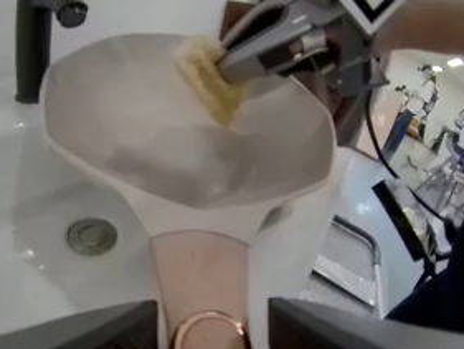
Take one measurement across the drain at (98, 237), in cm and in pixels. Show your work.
Actual span ≈ 6.2 cm
Edges: (66, 237), (118, 237)
Span in the image = 118 − 66 = 52 px
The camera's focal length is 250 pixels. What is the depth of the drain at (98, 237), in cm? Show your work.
Depth = focal length × actual span / span in the image = 250 × 6.2 / 52 = 29.8 cm
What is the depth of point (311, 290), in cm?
80.4
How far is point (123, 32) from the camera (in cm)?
39.5
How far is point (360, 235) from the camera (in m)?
1.132
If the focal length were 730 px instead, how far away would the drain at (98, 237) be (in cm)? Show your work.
Depth = focal length × actual span / span in the image = 730 × 6.2 / 52 = 87.0 cm
